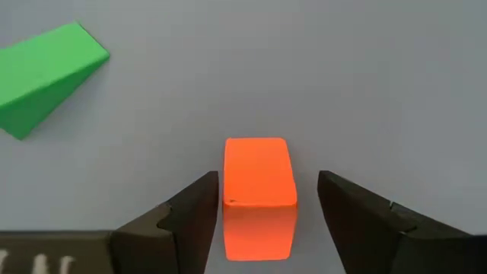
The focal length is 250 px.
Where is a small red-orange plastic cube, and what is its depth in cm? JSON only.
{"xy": [259, 171], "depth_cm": 9.8}
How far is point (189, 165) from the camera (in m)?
0.123
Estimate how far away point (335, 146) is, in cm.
12.3
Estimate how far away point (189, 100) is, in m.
0.128
